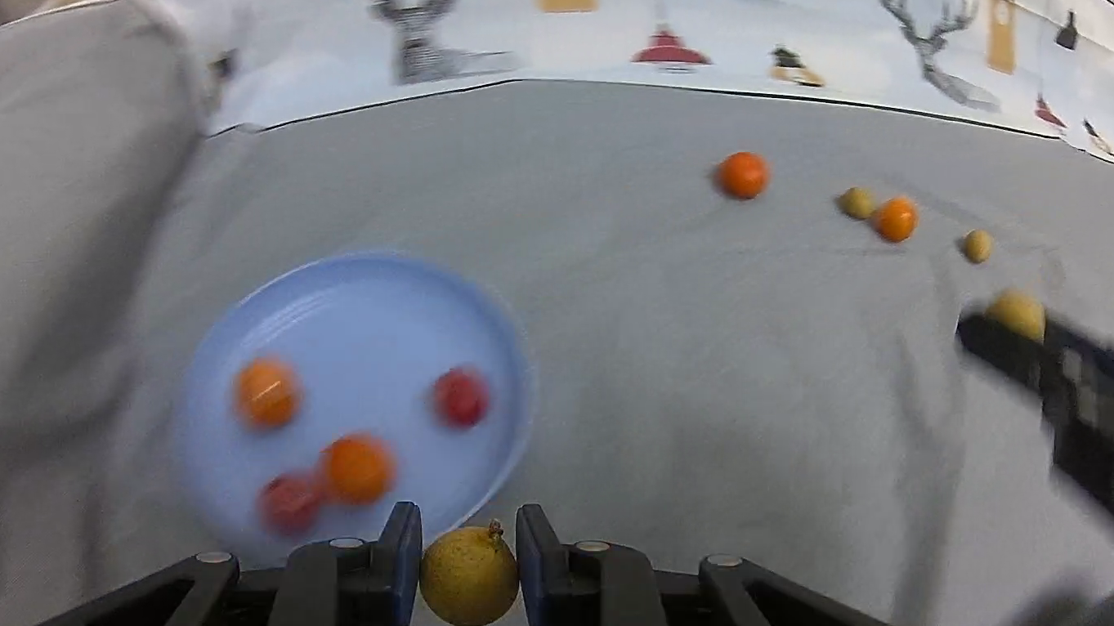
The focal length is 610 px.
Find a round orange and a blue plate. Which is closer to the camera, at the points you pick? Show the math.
Round orange: pixel (359, 465), depth ≈ 29.9 cm
Blue plate: pixel (368, 328), depth ≈ 36.8 cm
Compare the depths: 29.9 < 36.8
Answer: round orange
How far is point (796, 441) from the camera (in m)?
0.318
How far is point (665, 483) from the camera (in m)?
0.312
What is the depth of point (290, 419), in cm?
33.9
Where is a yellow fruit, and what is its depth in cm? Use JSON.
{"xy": [468, 568], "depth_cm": 12.0}
